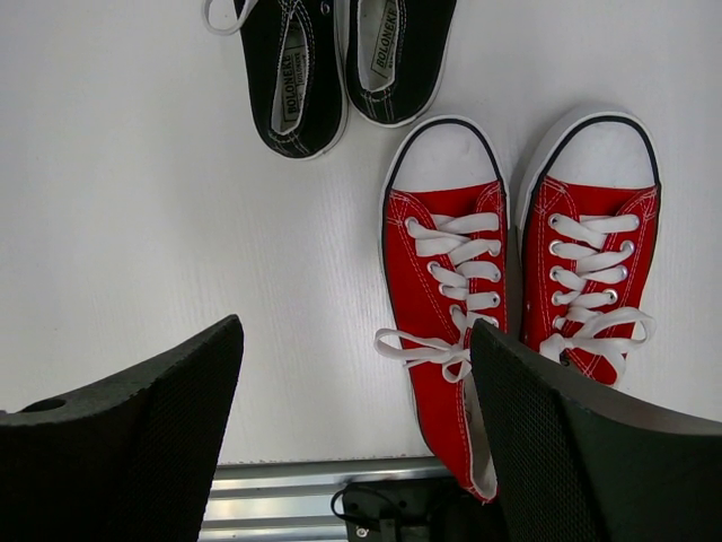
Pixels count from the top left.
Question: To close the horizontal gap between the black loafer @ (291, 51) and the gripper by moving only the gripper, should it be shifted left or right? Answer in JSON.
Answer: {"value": "left"}

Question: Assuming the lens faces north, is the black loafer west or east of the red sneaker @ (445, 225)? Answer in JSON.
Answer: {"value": "west"}

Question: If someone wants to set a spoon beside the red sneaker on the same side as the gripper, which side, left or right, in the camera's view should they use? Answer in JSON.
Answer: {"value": "left"}

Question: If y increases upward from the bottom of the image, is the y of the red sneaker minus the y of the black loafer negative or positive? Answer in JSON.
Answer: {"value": "negative"}

